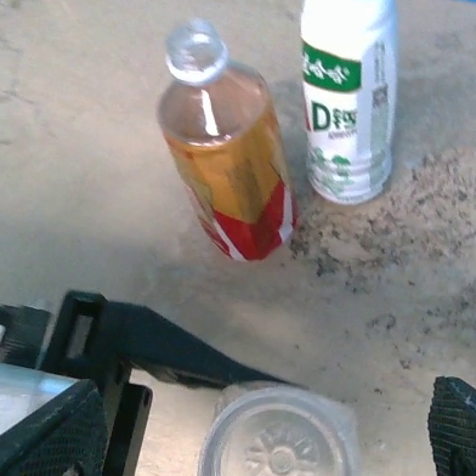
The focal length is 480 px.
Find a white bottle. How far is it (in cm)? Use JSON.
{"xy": [350, 13], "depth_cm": 24.1}
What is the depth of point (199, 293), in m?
0.369
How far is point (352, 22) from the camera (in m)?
0.244
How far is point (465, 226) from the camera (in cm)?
36.1
